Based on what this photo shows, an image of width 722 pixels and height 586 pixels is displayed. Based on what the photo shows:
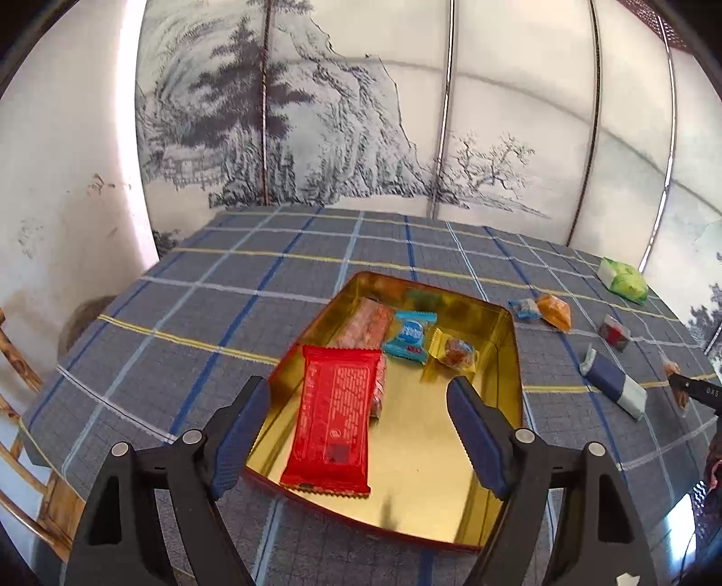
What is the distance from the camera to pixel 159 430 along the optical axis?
177 millimetres

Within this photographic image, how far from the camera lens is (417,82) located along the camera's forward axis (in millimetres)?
550

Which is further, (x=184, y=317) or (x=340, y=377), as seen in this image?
(x=184, y=317)

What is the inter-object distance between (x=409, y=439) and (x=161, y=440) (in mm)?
209

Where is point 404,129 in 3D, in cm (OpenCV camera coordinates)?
(12.4, -48.1, 63.5)

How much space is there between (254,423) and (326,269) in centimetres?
33.5

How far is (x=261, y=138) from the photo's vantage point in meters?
0.643

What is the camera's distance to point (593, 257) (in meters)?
0.616

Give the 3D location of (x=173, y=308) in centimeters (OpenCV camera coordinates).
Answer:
(-24.7, 0.2, 31.1)

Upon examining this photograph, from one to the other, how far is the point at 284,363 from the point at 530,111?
0.883 meters

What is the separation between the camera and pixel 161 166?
65.7cm

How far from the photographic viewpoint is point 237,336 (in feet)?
0.925

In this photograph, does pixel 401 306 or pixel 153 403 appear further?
pixel 401 306

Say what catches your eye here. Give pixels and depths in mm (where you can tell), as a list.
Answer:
- folding screen [315,112]: 605 mm
- scuffed white wall [57,180]
- bamboo chair [62,512]
- gold tin [451,496]: 159 mm
- red packet [336,424]: 180 mm

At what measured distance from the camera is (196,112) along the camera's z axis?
566mm

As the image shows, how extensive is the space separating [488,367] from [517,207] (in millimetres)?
677

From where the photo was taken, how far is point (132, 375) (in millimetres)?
215

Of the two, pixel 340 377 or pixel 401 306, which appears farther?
pixel 401 306
